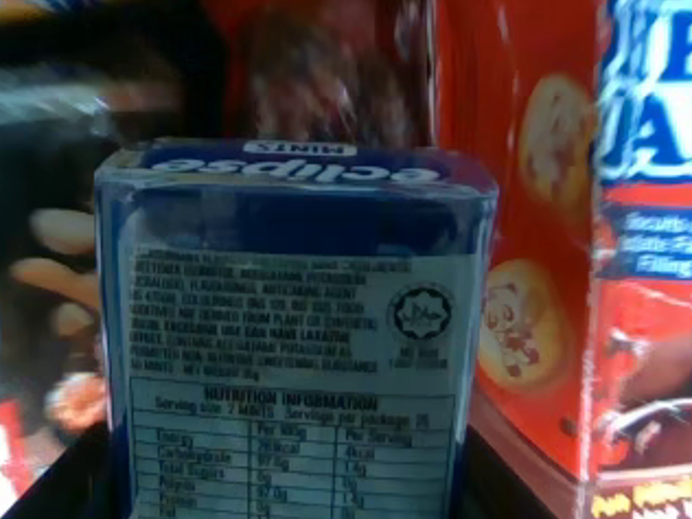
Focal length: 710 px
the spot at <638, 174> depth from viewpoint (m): 0.10
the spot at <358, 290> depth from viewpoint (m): 0.07
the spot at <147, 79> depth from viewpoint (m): 0.12
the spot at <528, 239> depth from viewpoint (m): 0.11
